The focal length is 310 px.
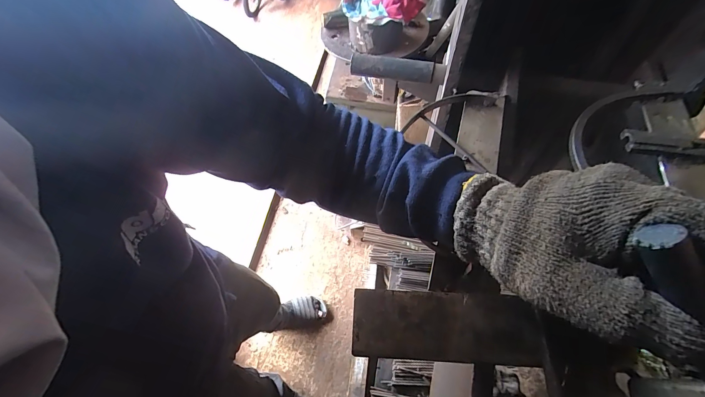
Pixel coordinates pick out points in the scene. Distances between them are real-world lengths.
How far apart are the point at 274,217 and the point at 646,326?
54.47 inches

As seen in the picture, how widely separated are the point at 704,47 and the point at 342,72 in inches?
36.85

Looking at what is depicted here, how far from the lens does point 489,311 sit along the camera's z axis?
23.9 cm

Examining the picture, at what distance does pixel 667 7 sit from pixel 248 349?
4.493 ft

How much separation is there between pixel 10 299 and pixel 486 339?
267 mm

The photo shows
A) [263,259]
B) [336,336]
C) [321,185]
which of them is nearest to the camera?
[321,185]

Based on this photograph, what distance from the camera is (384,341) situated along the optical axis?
233 mm

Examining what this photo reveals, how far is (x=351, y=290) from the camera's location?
1.232m

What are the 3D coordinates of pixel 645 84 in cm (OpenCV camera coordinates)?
(39.6, -15.4, 41.2)

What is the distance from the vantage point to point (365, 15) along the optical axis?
59.2cm

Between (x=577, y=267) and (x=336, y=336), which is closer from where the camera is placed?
(x=577, y=267)

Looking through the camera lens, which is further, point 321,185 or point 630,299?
point 321,185

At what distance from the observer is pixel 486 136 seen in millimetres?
370

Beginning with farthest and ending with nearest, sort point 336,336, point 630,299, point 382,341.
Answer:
point 336,336 > point 382,341 > point 630,299

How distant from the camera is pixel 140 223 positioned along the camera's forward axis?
22.5 cm

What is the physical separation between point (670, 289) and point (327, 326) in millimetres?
1151

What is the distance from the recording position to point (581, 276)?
6.04 inches

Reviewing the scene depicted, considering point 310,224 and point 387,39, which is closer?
point 387,39

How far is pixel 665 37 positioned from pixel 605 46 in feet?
0.244

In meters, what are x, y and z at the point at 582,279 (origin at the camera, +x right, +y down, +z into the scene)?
(0.115, 0.040, 0.153)

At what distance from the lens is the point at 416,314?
0.239 meters

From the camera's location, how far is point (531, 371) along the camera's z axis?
1040 mm

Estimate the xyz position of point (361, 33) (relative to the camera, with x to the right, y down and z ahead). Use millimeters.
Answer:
(18, -330, 610)
